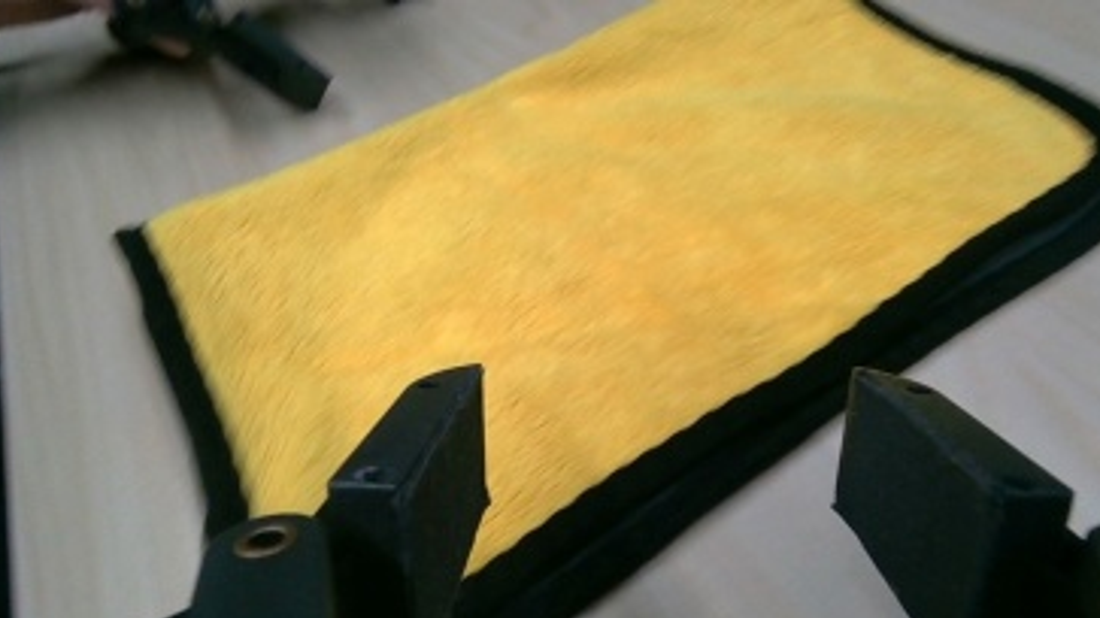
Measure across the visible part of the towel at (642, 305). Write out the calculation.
Real size ≈ 30.7 cm
Endpoints: (208, 491), (1099, 110)
Size in the image = √((1099 - 208)² + (491 - 110)²) = 969 px
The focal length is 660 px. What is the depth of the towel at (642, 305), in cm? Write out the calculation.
Distance = focal length × real size / size in the image = 660 × 30.7 / 969 = 20.9 cm
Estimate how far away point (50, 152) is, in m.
0.294
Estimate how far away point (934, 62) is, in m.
0.246
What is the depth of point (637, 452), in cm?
16.9
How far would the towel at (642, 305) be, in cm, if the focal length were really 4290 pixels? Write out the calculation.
Distance = focal length × real size / size in the image = 4290 × 30.7 / 969 = 135.9 cm
